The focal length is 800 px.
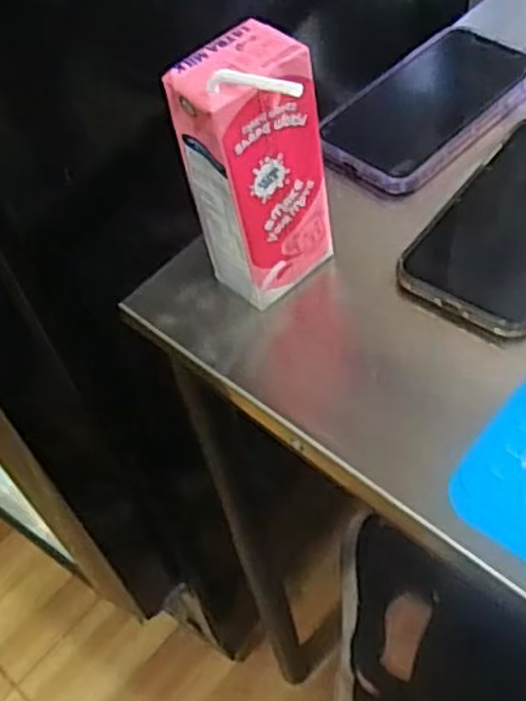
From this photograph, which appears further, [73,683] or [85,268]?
[73,683]

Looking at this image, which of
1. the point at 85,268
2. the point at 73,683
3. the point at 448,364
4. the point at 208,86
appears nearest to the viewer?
the point at 208,86

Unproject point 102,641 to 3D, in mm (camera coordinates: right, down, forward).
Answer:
(-203, 368, 1056)

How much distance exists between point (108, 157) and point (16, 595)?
0.71 metres

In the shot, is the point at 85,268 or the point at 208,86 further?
the point at 85,268

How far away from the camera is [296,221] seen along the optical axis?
39.2 cm

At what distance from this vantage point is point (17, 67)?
55.8 centimetres

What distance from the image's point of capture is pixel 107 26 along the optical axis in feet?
2.01

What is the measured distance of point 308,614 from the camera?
40.99 inches

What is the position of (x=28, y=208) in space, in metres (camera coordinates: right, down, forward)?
(-0.173, -0.105, 0.592)

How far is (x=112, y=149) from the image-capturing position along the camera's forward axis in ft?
2.11

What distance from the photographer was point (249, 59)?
32.9 centimetres

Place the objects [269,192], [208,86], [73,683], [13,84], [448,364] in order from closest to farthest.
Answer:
[208,86] → [269,192] → [448,364] → [13,84] → [73,683]

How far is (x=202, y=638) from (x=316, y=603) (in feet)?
0.49

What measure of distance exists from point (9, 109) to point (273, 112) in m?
0.30

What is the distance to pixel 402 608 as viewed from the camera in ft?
2.57

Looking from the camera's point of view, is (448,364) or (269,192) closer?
(269,192)

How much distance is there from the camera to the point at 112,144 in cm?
64.4

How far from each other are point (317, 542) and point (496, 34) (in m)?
0.69

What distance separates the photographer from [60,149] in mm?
605

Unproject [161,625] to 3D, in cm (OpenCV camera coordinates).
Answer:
(-12.7, 34.6, 104.5)

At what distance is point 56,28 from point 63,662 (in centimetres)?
80.2

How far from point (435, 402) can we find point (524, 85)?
210 millimetres
